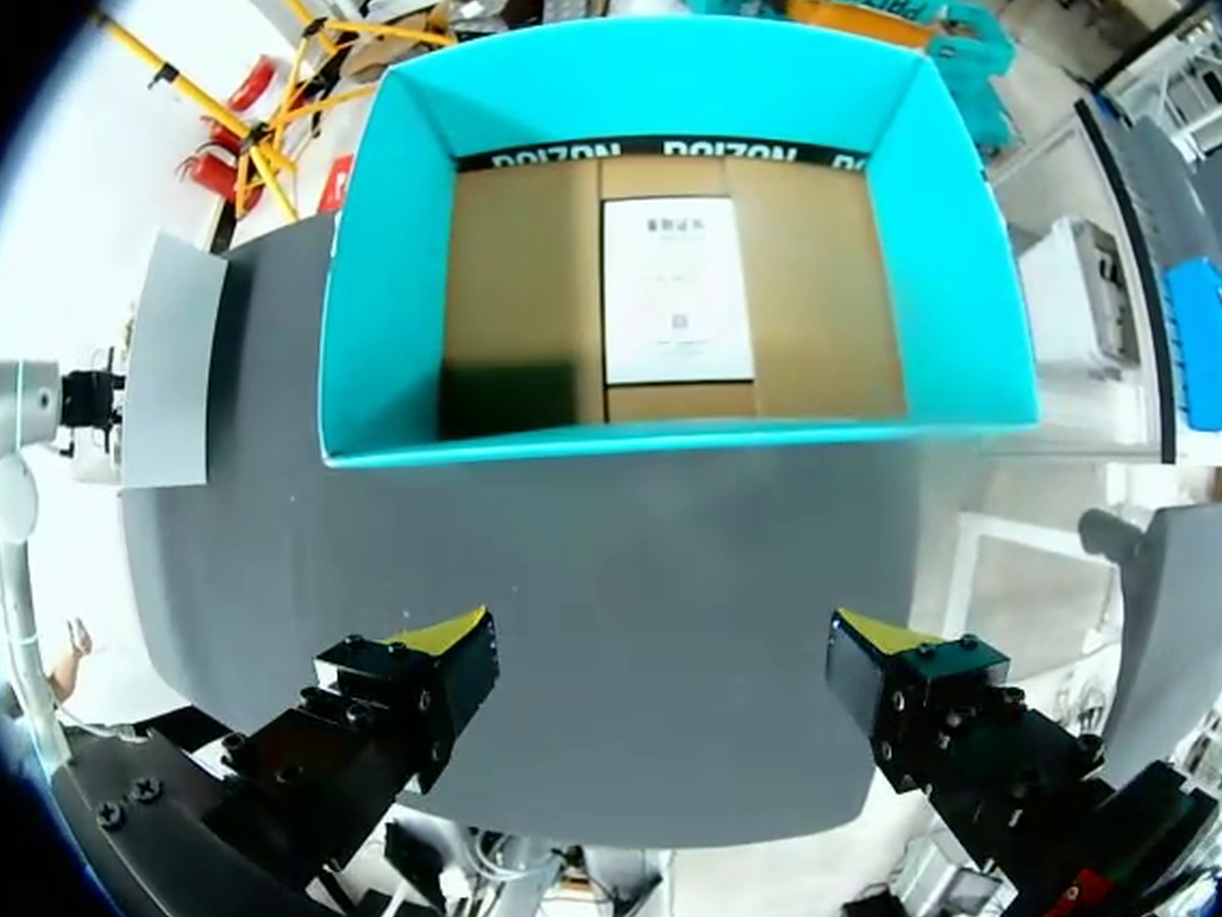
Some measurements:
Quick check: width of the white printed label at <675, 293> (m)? approx. 0.112 metres
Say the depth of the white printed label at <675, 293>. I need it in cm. approx. 34.4 centimetres
